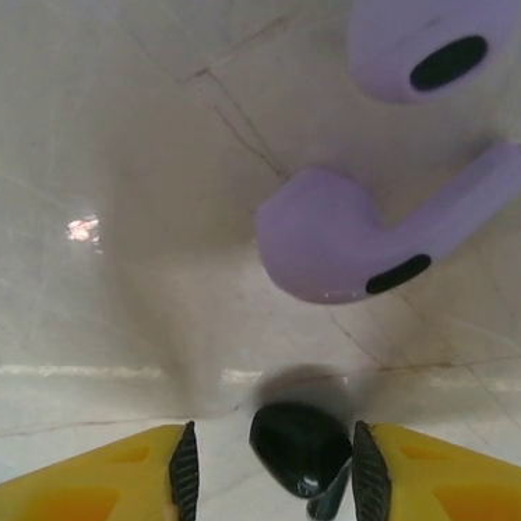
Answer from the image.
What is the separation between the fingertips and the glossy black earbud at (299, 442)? 0.2 inches
